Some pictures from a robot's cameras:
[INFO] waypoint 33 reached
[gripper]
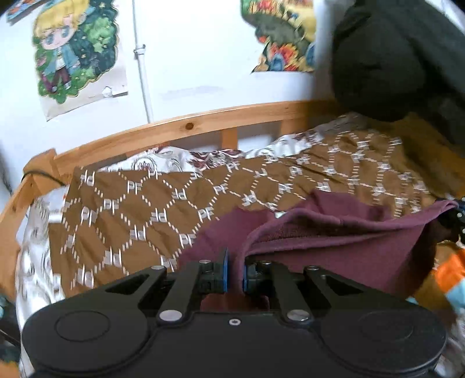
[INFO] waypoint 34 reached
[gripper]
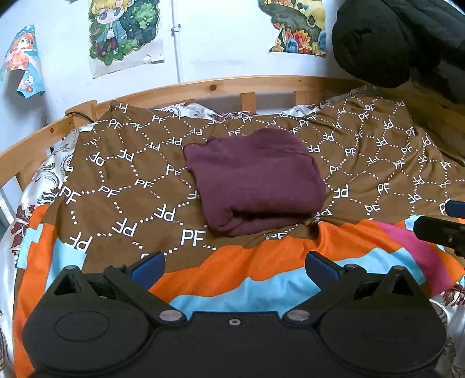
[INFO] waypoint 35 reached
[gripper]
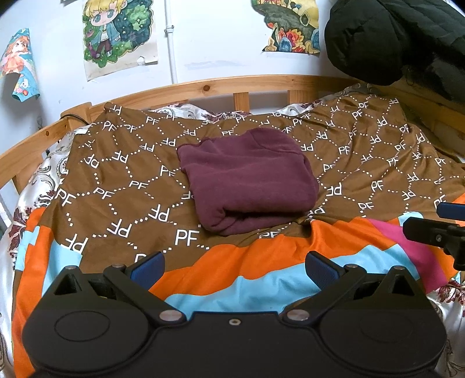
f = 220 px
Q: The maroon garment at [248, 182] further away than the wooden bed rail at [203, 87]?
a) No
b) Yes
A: a
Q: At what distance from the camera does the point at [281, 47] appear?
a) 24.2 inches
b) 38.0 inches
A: a
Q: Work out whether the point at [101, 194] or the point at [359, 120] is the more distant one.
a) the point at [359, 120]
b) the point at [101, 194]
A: a
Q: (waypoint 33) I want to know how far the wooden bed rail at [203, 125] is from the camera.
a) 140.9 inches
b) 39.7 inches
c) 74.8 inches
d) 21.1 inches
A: d
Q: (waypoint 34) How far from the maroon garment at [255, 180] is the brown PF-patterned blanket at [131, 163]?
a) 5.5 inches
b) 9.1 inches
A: b
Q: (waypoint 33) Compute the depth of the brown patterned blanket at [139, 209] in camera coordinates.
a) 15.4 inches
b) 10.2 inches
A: a
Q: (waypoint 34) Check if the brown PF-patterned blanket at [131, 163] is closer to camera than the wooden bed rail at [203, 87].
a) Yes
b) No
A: a
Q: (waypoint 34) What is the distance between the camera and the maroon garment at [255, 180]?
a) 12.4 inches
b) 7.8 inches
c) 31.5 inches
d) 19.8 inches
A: a
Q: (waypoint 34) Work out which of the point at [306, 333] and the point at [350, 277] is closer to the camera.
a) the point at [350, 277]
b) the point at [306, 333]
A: b
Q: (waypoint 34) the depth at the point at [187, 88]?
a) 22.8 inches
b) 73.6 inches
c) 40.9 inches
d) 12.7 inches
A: a
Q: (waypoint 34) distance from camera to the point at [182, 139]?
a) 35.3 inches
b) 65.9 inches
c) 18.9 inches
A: c
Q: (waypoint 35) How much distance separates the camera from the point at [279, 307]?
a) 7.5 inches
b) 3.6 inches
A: a
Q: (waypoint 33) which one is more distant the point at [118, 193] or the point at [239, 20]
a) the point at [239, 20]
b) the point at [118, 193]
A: a
